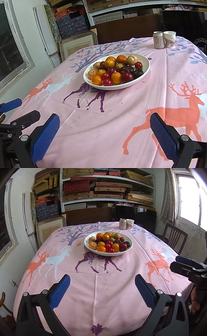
Question: Depth estimate for the spot at (x=55, y=43), please. (in centimetres)
Answer: 162.8

Question: What's farther from the viewpoint: the spot at (x=54, y=4) or the spot at (x=46, y=135)?
Answer: spot at (x=54, y=4)

Question: Please report the distance between the lens and the spot at (x=76, y=100). (in centimetres)
Answer: 37.9

Question: Pick the farther one: the spot at (x=134, y=89) or the spot at (x=23, y=4).
Answer: spot at (x=23, y=4)

Question: So how far away from us is the spot at (x=155, y=22) in this picture (centimetres)?
Answer: 108.7

Question: How far off is the spot at (x=23, y=4) from the spot at (x=55, y=43) (centimetres)?
Answer: 86.9

